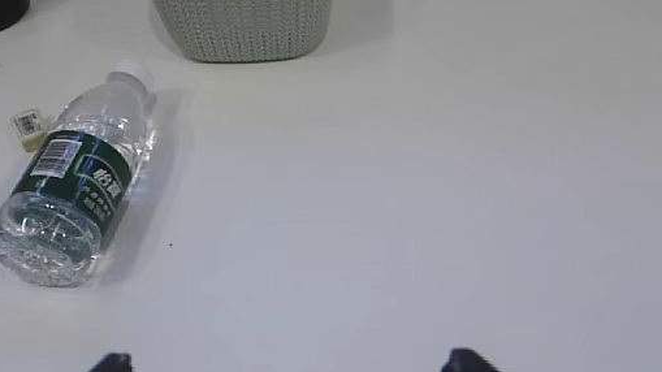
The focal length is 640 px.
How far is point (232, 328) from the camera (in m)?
0.376
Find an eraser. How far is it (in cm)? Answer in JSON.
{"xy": [29, 125], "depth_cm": 48.1}
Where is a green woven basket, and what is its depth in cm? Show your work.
Pixel: (238, 7)
Edges: (154, 5), (331, 5)
Size in pixels = 331 - 154 = 177 px
True size: about 13.7 cm
Distance = focal length * true size / size in pixels = 640 * 13.7 / 177 = 49.5 cm
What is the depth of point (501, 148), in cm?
45.2
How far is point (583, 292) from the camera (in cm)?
37.6
